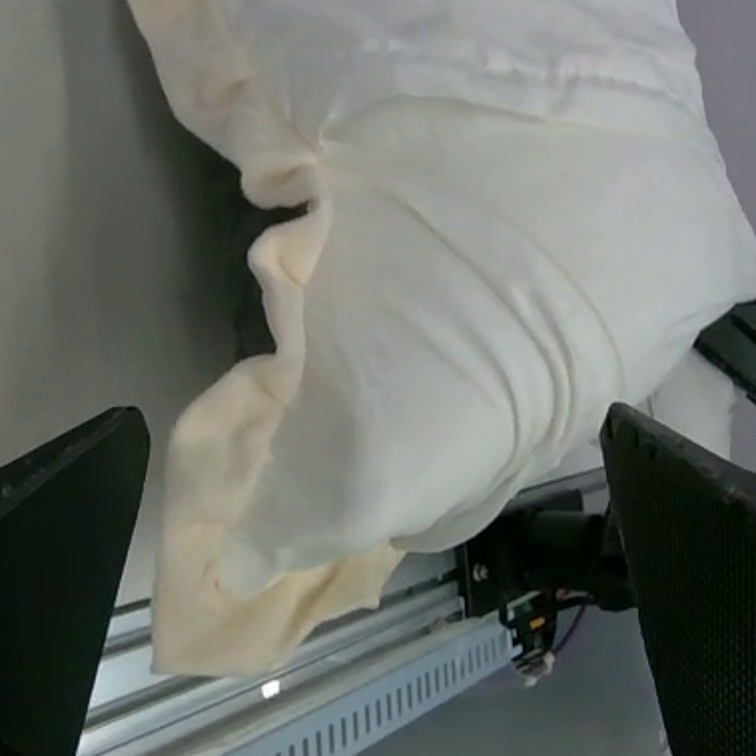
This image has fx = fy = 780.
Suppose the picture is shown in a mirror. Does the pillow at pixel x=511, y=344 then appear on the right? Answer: No.
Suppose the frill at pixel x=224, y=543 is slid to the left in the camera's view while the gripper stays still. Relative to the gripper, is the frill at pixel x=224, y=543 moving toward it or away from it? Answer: Away from it.
